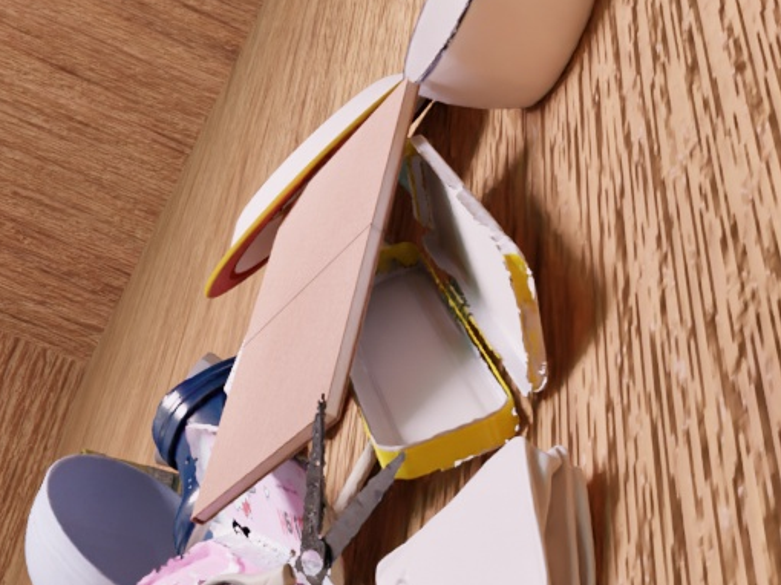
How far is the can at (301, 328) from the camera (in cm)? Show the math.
Edge pixels: (346, 242), (301, 445)
Physical size ≈ 13.2 cm
Size in the image = √((346 − 301)² + (445 − 242)²) = 208 px
Focal length ≈ 1410 px
Depth = focal length × physical size ÷ size in the image = 1410 × 13.2 ÷ 208 = 89.5 cm
